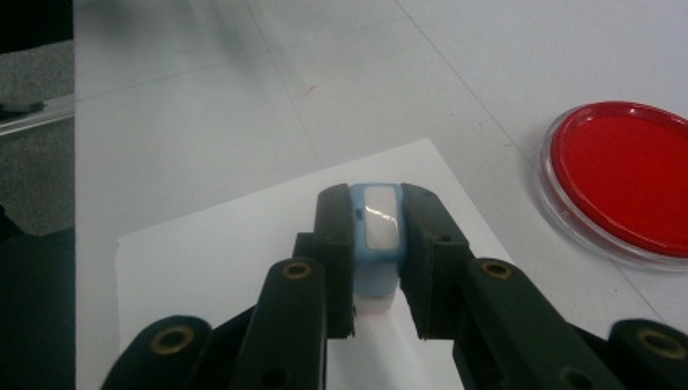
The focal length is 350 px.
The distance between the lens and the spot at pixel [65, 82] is 1129 millimeters.
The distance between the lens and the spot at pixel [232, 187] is 158 millimeters.
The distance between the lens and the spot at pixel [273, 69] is 199 millimeters.
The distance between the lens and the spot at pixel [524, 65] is 200 millimeters.
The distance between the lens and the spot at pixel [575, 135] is 155 millimeters.
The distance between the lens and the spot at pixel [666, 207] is 138 millimeters.
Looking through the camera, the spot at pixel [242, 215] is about 151 millimeters away.
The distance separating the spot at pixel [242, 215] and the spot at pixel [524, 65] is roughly 175 millimeters.
